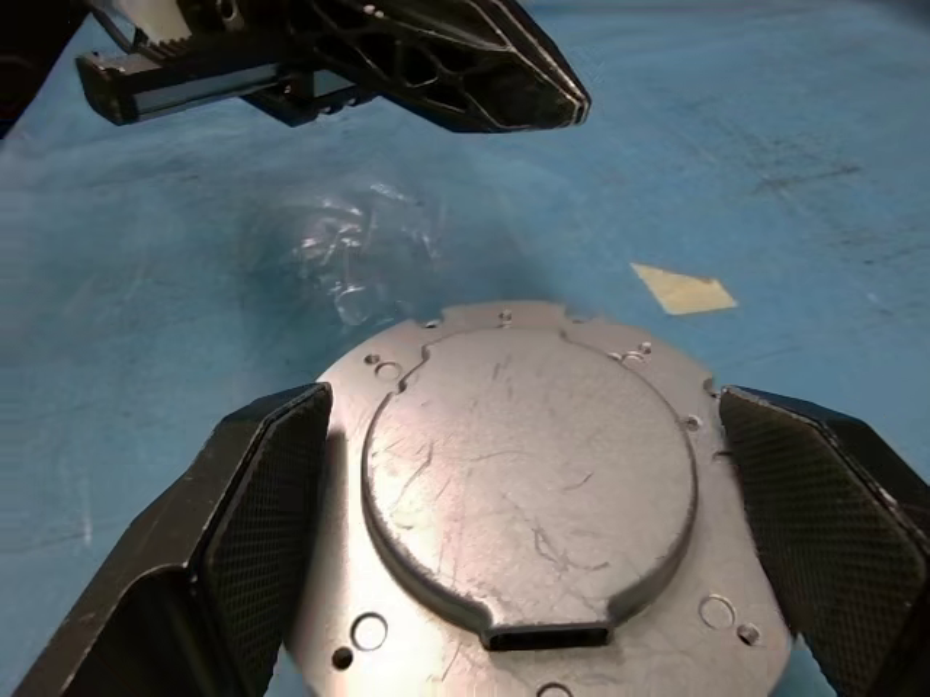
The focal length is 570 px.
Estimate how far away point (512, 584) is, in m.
0.074
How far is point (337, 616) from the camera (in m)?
0.077
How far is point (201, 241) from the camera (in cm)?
23.4
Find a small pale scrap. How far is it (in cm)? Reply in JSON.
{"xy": [683, 294], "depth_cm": 19.6}
